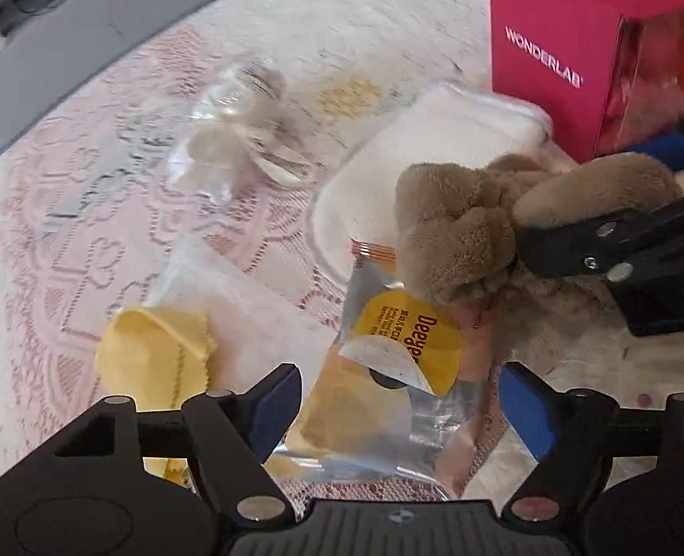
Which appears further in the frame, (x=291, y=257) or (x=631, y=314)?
(x=291, y=257)

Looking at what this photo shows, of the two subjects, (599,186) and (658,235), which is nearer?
(658,235)

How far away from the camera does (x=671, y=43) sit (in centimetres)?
18.3

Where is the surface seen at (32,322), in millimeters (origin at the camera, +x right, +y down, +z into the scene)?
(-245, 36, 308)

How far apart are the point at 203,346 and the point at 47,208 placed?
0.261 metres

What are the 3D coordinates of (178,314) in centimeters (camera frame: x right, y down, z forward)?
(-9.5, 2.1, 25.7)

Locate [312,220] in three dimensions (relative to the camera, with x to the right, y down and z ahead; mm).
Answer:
(-18, -35, 280)

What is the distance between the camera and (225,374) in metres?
0.245

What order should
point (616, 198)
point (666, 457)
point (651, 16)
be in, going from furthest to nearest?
point (651, 16) → point (616, 198) → point (666, 457)

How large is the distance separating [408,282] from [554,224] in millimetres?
53

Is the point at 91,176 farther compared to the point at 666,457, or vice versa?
the point at 91,176

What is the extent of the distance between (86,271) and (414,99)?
0.277 meters

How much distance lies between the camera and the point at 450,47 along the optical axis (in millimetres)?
348

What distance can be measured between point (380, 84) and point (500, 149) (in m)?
0.136

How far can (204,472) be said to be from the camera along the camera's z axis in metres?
0.074

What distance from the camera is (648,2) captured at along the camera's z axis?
0.159m

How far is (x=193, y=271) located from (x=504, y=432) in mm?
200

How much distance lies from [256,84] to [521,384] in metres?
0.247

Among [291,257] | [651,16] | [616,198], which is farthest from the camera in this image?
[291,257]

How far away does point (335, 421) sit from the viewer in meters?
0.175

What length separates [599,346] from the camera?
201 mm

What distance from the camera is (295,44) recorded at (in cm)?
39.9

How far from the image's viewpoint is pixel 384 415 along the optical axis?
17.3 cm
